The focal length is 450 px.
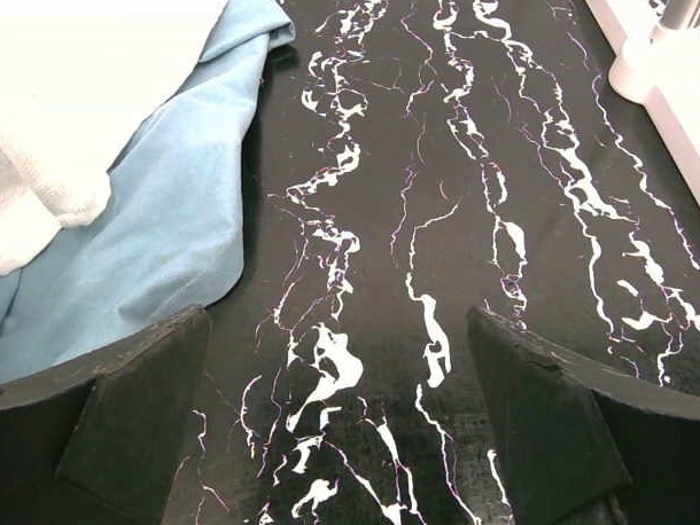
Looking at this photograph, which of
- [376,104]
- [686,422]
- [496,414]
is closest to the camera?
[686,422]

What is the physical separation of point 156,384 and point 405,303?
0.535 ft

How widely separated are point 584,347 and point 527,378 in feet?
0.473

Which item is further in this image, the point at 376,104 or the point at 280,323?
the point at 376,104

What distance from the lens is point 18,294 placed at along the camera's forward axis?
10.66 inches

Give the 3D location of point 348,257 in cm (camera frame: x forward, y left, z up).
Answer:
(27.0, 0.1, 0.3)

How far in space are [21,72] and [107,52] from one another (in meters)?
0.088

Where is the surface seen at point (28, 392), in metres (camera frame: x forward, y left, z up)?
(0.075, 0.055, -0.022)

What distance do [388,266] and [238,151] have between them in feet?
0.398

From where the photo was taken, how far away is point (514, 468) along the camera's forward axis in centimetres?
11.4

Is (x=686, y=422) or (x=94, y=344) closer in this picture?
(x=686, y=422)

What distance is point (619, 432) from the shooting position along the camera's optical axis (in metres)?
0.072

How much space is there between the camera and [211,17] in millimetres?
380

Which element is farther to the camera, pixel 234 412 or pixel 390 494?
pixel 234 412

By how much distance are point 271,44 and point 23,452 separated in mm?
393

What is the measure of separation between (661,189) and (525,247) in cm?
10.0

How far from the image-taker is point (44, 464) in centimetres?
6.7

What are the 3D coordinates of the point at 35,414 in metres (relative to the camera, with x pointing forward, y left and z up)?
(0.065, 0.047, -0.023)

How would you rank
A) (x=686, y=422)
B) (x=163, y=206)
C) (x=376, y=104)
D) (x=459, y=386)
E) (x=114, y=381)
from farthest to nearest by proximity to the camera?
(x=376, y=104) → (x=163, y=206) → (x=459, y=386) → (x=114, y=381) → (x=686, y=422)

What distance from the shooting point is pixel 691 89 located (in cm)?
29.5

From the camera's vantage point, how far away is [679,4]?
28.3cm

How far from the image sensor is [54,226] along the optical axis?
28.6 cm

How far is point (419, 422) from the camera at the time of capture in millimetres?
215
